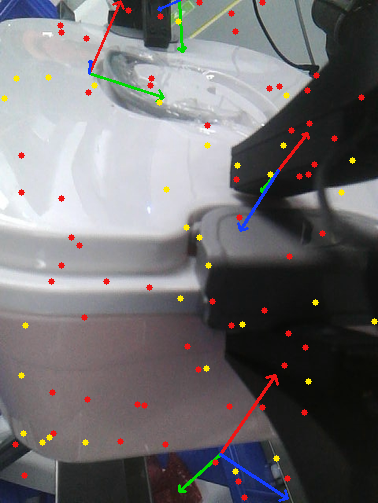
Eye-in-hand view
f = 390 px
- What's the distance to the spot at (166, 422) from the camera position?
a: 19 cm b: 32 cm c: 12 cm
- c
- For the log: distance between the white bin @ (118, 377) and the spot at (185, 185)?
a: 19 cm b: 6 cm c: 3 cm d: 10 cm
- b
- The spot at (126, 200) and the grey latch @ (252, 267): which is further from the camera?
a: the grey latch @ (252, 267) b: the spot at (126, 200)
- b
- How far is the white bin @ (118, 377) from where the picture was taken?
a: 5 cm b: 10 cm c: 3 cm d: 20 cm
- b
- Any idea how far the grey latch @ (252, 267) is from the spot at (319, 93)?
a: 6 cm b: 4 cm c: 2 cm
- b
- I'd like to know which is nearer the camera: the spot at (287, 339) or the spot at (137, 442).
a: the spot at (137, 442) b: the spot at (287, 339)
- b
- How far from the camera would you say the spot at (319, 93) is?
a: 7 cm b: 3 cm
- a
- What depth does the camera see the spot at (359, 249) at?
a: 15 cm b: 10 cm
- b
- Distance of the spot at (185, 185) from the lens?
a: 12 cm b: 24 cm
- a
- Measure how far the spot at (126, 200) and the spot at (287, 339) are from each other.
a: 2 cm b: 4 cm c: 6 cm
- c
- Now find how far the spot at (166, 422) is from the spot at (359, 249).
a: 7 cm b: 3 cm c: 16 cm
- a
